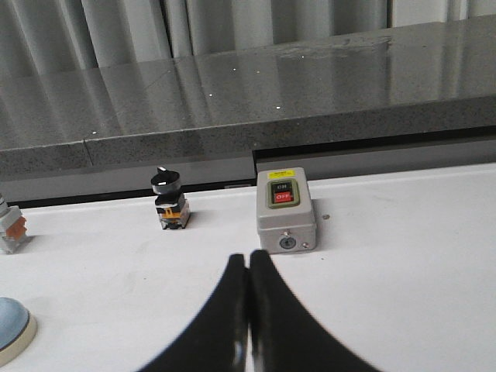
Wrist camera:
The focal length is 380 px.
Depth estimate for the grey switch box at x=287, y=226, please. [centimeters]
approximately 37.6 centimeters

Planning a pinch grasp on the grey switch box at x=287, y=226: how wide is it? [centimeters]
approximately 5.5 centimeters

